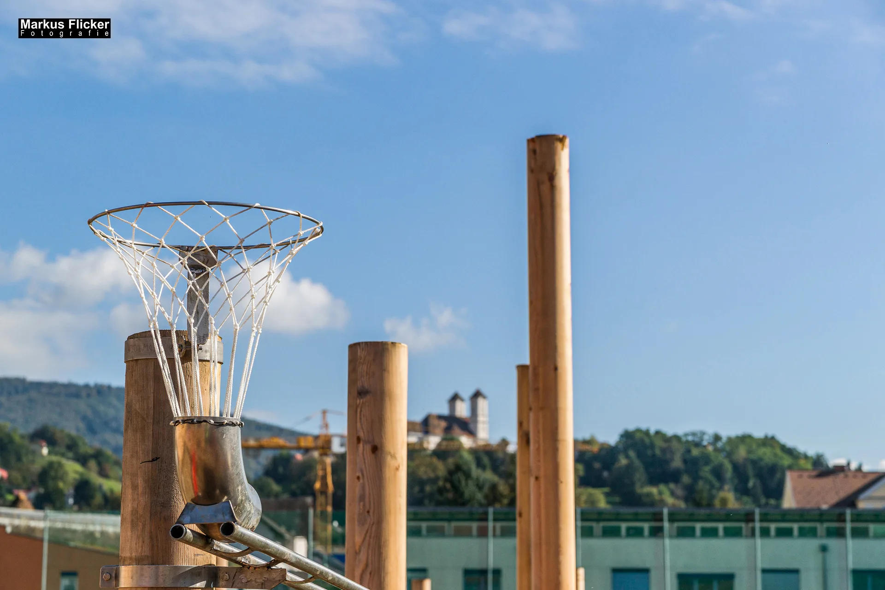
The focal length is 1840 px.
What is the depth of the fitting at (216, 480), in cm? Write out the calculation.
Opposite edges: (216, 416), (216, 523)
Real span ~ 21.5 cm
Span in pixels = 523 - 416 = 107 px
Depth = focal length * real span / span in pixels = 1840 * 21.5 / 107 = 369.7 cm
